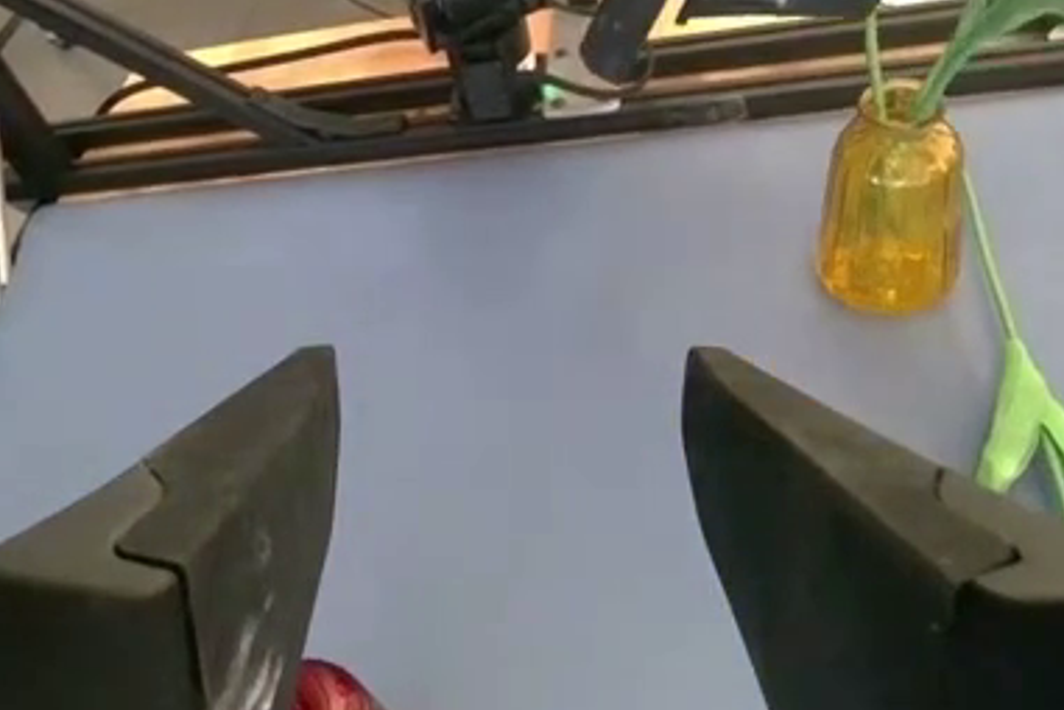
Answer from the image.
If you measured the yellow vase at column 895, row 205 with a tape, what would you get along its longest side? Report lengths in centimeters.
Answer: 11.1 centimeters
